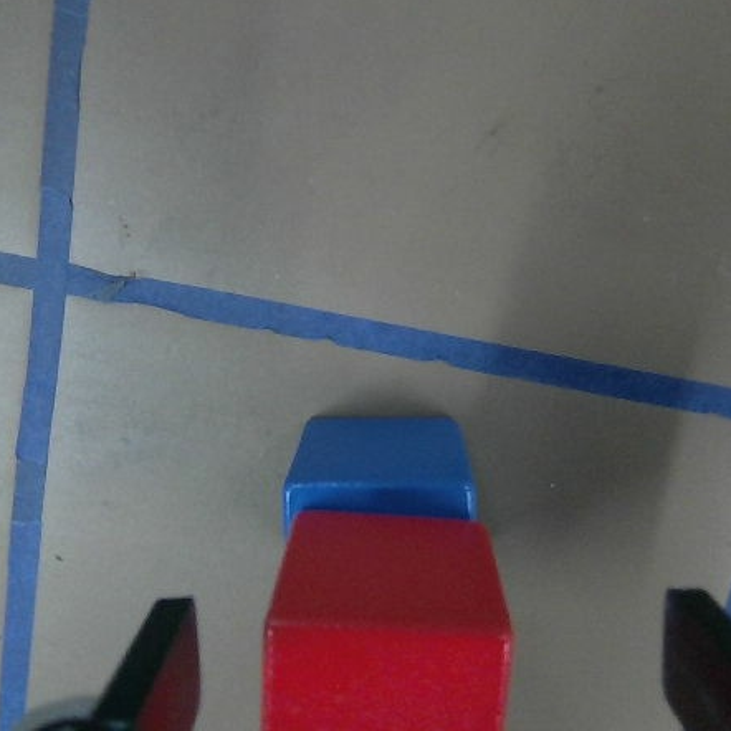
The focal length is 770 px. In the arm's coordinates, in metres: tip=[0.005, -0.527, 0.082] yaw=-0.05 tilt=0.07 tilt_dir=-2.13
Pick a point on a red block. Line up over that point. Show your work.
Red block: pixel (389, 630)
Where the gripper would land: (425, 611)
Gap right in the image: about -0.007 m
Gap up in the image: about 0.001 m
Image right, in the arm's axes = (cos(yaw), sin(yaw)) = (cos(-0.05), sin(-0.05)) = (0.999, -0.050)
Image up, in the arm's axes = (-sin(yaw), cos(yaw)) = (0.050, 0.999)
Move = gap right * image right + gap up * image up = -0.007 * (0.999, -0.050) + 0.001 * (0.050, 0.999) = (-0.007, 0.001) m
Goal = tip + move = (0.005, -0.527) + (-0.007, 0.001) = (-0.002, -0.526) m
Distance to move = sqrt((-0.007)^2 + 0.001^2) = 0.007 m
Lined up to begin with (within 0.02 m)? 0.007 < 0.02, so yes
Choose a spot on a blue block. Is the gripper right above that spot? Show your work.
Blue block: pixel (367, 465)
Where the gripper would land: (425, 611)
Gap right in the image: about -0.014 m
Gap up in the image: about 0.013 m
Image right, in the arm's axes = (cos(yaw), sin(yaw)) = (cos(-0.05), sin(-0.05)) = (0.999, -0.050)
Image up, in the arm's axes = (-sin(yaw), cos(yaw)) = (0.050, 0.999)
Move = gap right * image right + gap up * image up = -0.014 * (0.999, -0.050) + 0.013 * (0.050, 0.999) = (-0.013, 0.014) m
Goal = tip + move = (0.005, -0.527) + (-0.013, 0.014) = (-0.008, -0.513) m
Distance to move = sqrt((-0.013)^2 + 0.014^2) = 0.019 m
Lined up (within 0.02 m)? 0.019 < 0.02, so yes
